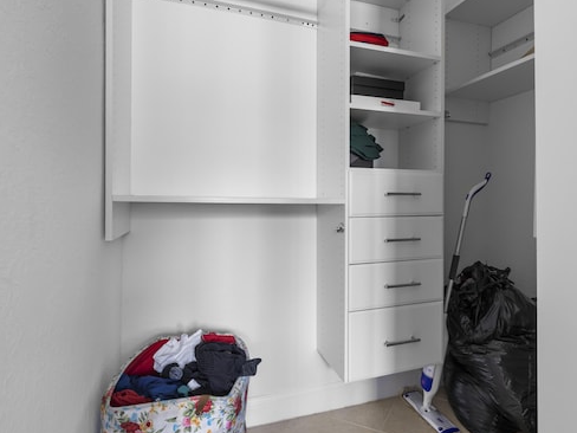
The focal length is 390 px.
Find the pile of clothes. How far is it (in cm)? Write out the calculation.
Location: (183, 369)
Edge pixels: (115, 386), (260, 359)
Span in the image = sqrt((260 - 115)^2 + (386 - 359)^2) = 147 px
Real span: about 51.7 cm
Distance from the camera = focal length * real span / span in the image = 390 * 51.7 / 147 = 137.2 cm
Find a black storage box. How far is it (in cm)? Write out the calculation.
Location: (376, 86)
Edge pixels: (351, 83), (402, 90)
Span in the image = sqrt((402 - 351)^2 + (90 - 83)^2) = 51 px
Real span: about 21.6 cm
Distance from the camera = focal length * real span / span in the image = 390 * 21.6 / 51 = 165.2 cm
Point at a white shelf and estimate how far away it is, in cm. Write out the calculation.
Location: (219, 200)
Edge pixels: (112, 198), (342, 200)
Span in the image = sqrt((342 - 112)^2 + (200 - 198)^2) = 230 px
Real span: about 78.0 cm
Distance from the camera = focal length * real span / span in the image = 390 * 78.0 / 230 = 132.3 cm
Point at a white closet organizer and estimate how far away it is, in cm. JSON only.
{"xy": [395, 188], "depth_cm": 152.6}
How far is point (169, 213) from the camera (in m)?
1.540
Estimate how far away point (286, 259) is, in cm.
169.3
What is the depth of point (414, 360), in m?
1.543
